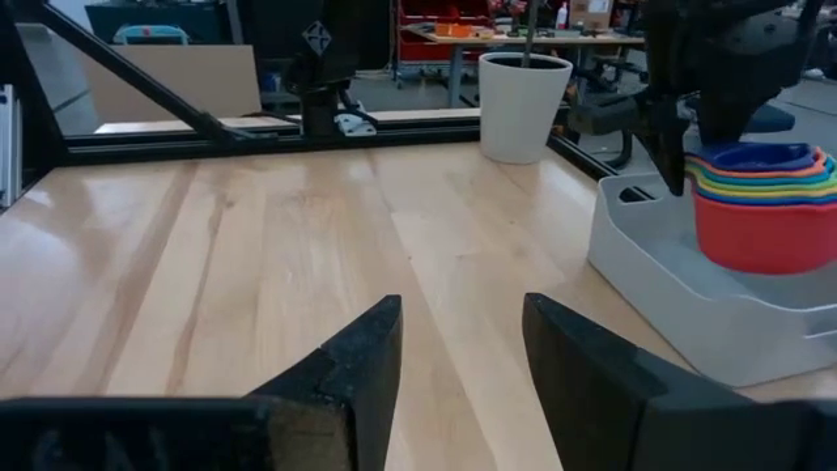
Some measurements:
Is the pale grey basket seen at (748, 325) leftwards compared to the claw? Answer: No
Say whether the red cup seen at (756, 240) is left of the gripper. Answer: No
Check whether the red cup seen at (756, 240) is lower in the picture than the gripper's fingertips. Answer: No.
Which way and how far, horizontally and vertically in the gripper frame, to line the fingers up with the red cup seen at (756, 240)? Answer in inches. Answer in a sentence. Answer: Move 8.3 inches right and 1.7 inches down.
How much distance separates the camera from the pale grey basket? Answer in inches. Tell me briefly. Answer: Roughly 10.7 inches.
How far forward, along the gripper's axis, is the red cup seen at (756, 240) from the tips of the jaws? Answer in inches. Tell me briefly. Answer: Approx. 6.5 inches.
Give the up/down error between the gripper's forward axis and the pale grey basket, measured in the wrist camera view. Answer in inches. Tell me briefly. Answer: Target offset 3.6 inches down.
